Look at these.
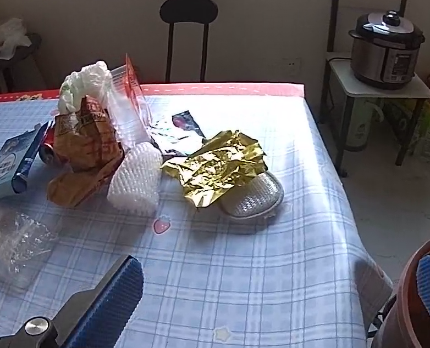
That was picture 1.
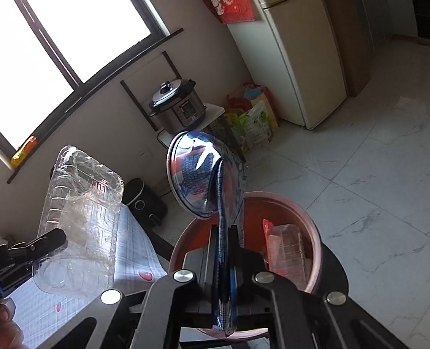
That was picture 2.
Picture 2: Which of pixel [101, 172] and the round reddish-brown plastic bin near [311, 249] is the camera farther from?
The round reddish-brown plastic bin near [311, 249] is deeper.
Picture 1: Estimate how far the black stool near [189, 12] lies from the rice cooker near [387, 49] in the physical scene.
The distance is about 753 mm.
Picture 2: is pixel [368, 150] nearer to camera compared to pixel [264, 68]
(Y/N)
Y.
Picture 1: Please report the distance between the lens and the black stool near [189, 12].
1188 mm.
